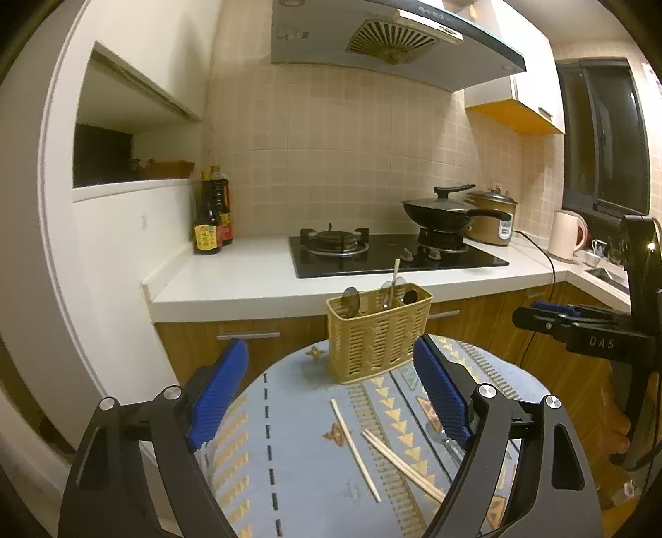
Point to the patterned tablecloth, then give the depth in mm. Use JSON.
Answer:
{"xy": [289, 455], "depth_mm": 289}

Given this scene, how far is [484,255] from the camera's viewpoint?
79.6 cm

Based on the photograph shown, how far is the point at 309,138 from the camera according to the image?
0.918 meters

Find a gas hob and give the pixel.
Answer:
[393,257]

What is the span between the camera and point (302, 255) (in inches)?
29.16

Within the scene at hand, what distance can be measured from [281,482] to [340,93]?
1.204 m

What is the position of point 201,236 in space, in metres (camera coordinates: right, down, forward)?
(-0.408, -0.120, 0.722)

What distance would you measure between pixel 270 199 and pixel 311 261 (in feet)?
1.438

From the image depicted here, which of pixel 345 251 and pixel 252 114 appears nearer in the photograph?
pixel 345 251

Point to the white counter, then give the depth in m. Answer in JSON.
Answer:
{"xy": [232, 282], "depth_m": 0.554}

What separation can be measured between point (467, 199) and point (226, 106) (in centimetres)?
112.5

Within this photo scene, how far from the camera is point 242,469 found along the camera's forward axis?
257 millimetres

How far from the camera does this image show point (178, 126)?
75.4 centimetres

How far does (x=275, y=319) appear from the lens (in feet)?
1.706

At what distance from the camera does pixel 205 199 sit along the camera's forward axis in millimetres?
714

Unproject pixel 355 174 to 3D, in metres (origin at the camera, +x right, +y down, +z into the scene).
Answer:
(0.104, -0.423, 1.011)

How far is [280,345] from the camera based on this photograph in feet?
1.802

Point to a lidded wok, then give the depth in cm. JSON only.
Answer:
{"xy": [442, 206], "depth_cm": 77.0}

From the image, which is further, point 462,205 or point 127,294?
point 462,205

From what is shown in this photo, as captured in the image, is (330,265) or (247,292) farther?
(330,265)

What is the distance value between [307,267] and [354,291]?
24.7 cm
